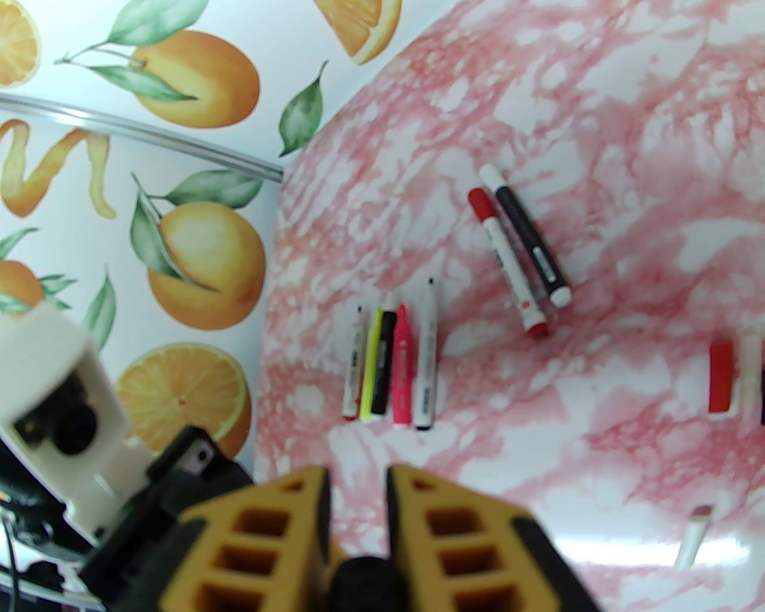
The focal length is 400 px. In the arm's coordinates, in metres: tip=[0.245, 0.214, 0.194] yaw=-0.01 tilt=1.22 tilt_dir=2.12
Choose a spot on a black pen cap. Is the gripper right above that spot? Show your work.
Black pen cap: at (367, 583)
Where the gripper would land: (623, 441)
Error right in the image ≈ 0.026 m (measured parallel to the ground, though from here the point appears left of the landing spot)
Error up in the image ≈ -0.017 m
Image right, in the arm's axes = (cos(yaw), sin(yaw)) = (cos(-0.01), sin(-0.01)) = (1.000, -0.010)
Image up, in the arm's axes = (-sin(yaw), cos(yaw)) = (0.010, 1.000)
Move = error right × image right + error up × image up = 0.026 × (1.000, -0.010) + (-0.017) × (0.010, 1.000) = (0.026, -0.017) m
Goal = tip + move = (0.245, 0.214) + (0.026, -0.017) = (0.271, 0.197) m
Length of the move = √(0.026² + (-0.017)²) = 0.031 m
Lined up (within 0.02 m)? 0.031 ≥ 0.02, so no
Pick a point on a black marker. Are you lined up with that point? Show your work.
Black marker: at (529, 239)
Where the gripper would land: (623, 441)
Error right in the image ≈ -0.037 m
Error up in the image ≈ 0.153 m
Image right, in the arm's axes = (cos(yaw), sin(yaw)) = (cos(-0.01), sin(-0.01)) = (1.000, -0.010)
Image up, in the arm's axes = (-sin(yaw), cos(yaw)) = (0.010, 1.000)
Move = error right × image right + error up × image up = -0.037 × (1.000, -0.010) + 0.153 × (0.010, 1.000) = (-0.035, 0.153) m
Goal = tip + move = (0.245, 0.214) + (-0.035, 0.153) = (0.210, 0.367) m
Length of the move = √((-0.035)² + 0.153²) = 0.157 m
Lined up (within 0.02 m)? 0.157 ≥ 0.02, so no
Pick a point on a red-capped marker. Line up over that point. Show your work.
Red-capped marker: at (508, 263)
Where the gripper would land: (623, 441)
Error right in the image ≈ -0.058 m
Error up in the image ≈ 0.142 m
Image right, in the arm's axes = (cos(yaw), sin(yaw)) = (cos(-0.01), sin(-0.01)) = (1.000, -0.010)
Image up, in the arm's axes = (-sin(yaw), cos(yaw)) = (0.010, 1.000)
Move = error right × image right + error up × image up = -0.058 × (1.000, -0.010) + 0.142 × (0.010, 1.000) = (-0.057, 0.143) m
Goal = tip + move = (0.245, 0.214) + (-0.057, 0.143) = (0.188, 0.357) m
Length of the move = √((-0.057)² + 0.143²) = 0.154 m
Lined up before moving (within 0.02 m)? 0.154 ≥ 0.02, so no
